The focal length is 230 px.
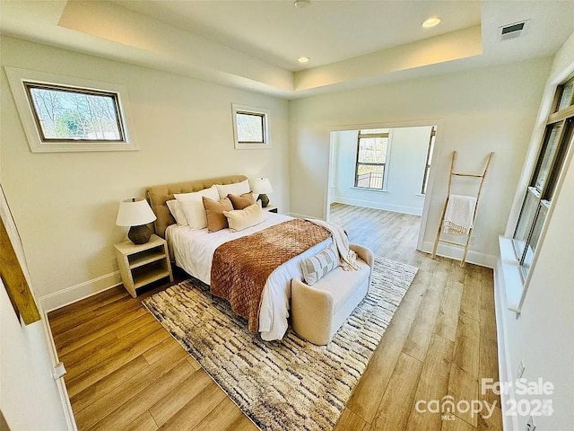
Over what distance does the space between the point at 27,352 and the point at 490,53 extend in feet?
12.7

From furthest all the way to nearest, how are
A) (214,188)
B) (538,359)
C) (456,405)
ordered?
(214,188), (456,405), (538,359)

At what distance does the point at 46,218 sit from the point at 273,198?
3316 millimetres

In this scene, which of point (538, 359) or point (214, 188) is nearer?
point (538, 359)

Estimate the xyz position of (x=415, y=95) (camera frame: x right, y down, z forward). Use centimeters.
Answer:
(180, -168, 320)

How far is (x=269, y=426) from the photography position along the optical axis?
138 cm

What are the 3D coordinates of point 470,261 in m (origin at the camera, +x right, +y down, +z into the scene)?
(2.58, 0.65, 3.22)

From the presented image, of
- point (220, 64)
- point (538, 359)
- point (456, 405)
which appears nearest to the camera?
point (538, 359)

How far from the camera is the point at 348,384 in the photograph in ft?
5.29

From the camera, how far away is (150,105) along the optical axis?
2.74 m

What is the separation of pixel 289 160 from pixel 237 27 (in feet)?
8.85

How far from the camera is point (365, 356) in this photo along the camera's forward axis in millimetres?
1824

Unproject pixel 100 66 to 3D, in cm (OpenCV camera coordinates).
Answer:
(-191, -151, 233)

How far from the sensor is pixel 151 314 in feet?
7.55

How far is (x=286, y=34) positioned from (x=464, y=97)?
2.31m

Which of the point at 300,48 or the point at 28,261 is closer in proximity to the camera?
the point at 28,261

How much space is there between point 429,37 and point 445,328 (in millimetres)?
3032

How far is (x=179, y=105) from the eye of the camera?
300 centimetres

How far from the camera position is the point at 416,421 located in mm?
1410

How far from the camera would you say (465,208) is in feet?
9.88

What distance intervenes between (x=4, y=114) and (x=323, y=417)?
338 centimetres

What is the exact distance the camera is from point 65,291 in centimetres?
243

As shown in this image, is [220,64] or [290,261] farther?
[220,64]
